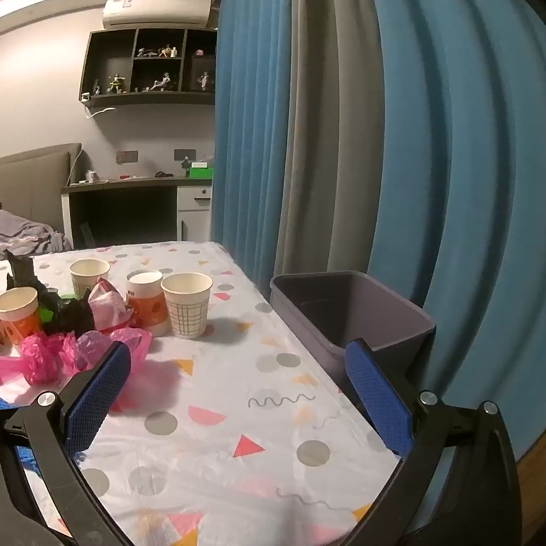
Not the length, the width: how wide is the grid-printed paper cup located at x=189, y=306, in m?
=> About 0.057 m across.
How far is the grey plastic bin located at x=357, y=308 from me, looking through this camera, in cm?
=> Roughly 50.8 cm.
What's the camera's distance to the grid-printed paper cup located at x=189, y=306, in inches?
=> I'd estimate 13.0 in.
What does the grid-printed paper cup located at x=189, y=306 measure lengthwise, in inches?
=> around 3.6 in
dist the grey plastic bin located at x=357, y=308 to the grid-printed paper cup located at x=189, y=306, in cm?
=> Somewhere around 36.2 cm.
